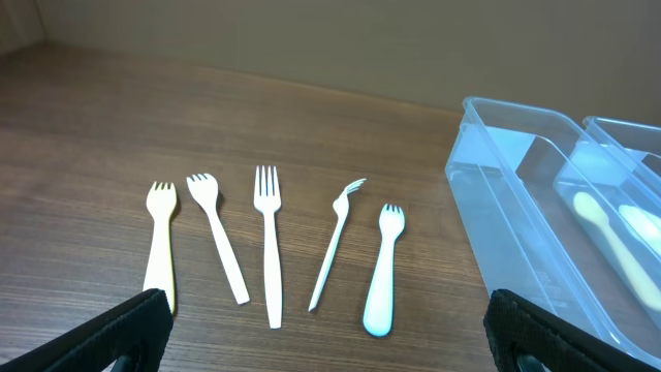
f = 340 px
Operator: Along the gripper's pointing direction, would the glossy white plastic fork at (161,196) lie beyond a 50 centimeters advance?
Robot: No
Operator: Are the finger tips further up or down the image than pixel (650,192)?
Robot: In the image, the finger tips appear further down.
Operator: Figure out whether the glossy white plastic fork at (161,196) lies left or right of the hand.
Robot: The answer is left.
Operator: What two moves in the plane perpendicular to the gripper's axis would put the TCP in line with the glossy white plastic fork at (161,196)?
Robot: Shift 16.2 centimeters left and 7.7 centimeters down.
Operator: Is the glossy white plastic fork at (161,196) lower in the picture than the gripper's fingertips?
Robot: No.
